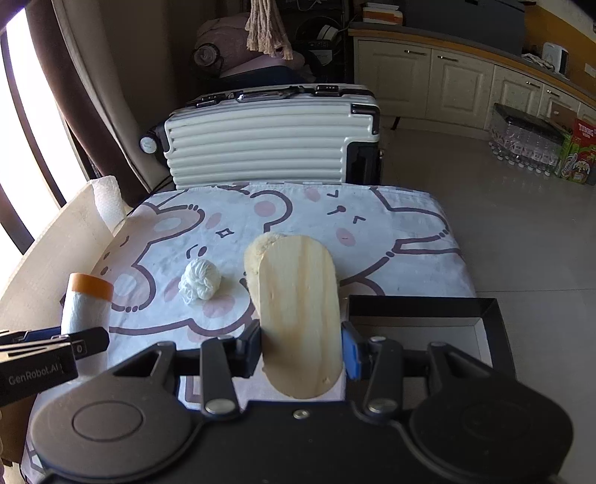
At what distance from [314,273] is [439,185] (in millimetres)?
951

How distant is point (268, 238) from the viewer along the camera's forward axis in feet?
1.29

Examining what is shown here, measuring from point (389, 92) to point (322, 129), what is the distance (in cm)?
91.6

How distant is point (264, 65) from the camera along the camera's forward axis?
2.022 ft

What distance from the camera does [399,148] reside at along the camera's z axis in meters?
1.11

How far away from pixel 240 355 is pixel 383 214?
0.47 meters

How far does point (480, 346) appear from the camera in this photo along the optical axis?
31.6 centimetres

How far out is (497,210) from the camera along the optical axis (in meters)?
0.80

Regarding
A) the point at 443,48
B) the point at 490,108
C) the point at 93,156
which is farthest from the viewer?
the point at 490,108

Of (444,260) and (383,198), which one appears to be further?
(383,198)

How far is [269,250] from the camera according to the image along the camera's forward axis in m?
0.14

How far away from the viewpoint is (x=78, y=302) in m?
0.16

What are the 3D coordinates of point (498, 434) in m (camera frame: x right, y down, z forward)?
(0.041, 0.037, 0.039)

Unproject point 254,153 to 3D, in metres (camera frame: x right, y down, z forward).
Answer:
(-0.105, -0.228, 0.563)

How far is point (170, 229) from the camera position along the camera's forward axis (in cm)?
54.3

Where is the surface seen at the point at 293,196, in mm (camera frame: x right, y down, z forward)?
(-21, -129, 567)

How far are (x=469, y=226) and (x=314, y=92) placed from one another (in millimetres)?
597

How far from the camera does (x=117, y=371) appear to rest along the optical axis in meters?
0.06

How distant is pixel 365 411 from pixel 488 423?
0.03m

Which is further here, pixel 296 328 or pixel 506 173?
pixel 506 173

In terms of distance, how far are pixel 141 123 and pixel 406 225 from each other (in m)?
0.65

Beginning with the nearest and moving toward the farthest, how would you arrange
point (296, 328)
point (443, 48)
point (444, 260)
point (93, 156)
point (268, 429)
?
point (268, 429) < point (296, 328) < point (444, 260) < point (93, 156) < point (443, 48)

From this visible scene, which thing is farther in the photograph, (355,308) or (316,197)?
(316,197)
